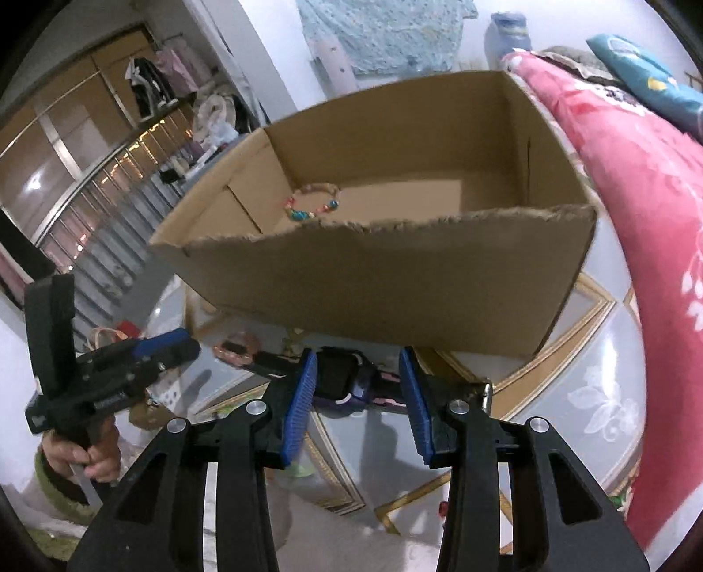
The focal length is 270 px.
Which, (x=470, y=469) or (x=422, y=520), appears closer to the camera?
(x=470, y=469)

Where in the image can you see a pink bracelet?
[236, 346]

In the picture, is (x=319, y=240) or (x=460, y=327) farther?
(x=460, y=327)

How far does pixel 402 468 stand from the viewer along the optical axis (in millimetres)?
121

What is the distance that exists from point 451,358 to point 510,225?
104mm

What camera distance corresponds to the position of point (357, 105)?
265 mm

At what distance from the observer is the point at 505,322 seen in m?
0.105

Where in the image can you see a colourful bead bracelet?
(314,202)

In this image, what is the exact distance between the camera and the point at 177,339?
19.5cm

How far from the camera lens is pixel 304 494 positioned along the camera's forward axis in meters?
0.129

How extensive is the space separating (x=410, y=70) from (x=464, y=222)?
2293 millimetres

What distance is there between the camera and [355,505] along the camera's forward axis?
0.115m

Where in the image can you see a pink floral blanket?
(638, 220)

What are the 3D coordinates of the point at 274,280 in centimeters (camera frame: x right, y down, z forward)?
(-4.2, -0.3, 14.4)

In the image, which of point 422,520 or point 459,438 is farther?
point 422,520

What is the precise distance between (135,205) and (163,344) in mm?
2577

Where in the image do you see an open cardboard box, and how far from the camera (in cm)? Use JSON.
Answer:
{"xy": [373, 282], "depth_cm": 11.3}

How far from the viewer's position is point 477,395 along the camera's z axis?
4.59 inches

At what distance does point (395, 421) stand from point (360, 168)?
11.93 inches

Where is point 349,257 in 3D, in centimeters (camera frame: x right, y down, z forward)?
(-0.1, -1.1, 10.2)

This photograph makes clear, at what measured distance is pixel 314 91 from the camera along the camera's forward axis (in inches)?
68.97
